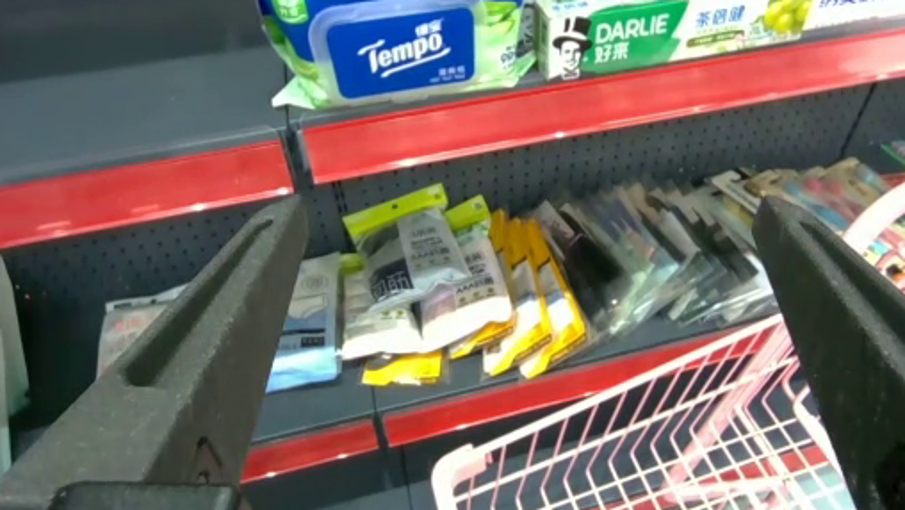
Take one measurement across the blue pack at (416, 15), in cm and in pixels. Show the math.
Real size: about 16.8 cm
Edge pixels: (266, 30), (521, 5)
Apparent size = sqrt((521 - 266)^2 + (30 - 5)^2) = 256 px
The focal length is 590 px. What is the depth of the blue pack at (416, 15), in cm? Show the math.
Depth = focal length * real size / apparent size = 590 * 16.8 / 256 = 38.7 cm
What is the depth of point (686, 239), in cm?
81.5
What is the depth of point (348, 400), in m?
0.709
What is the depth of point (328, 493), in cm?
101.1
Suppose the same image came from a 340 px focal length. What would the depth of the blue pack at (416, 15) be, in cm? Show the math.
Depth = focal length * real size / apparent size = 340 * 16.8 / 256 = 22.3 cm
